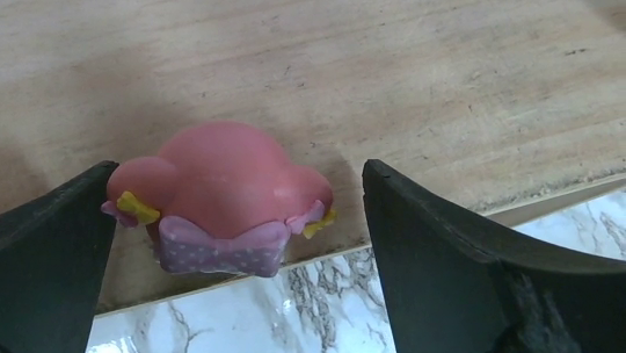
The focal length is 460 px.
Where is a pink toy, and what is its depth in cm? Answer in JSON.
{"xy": [223, 199], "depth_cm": 10.7}
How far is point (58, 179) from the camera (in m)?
0.166
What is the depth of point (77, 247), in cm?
11.4
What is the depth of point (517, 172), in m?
0.164
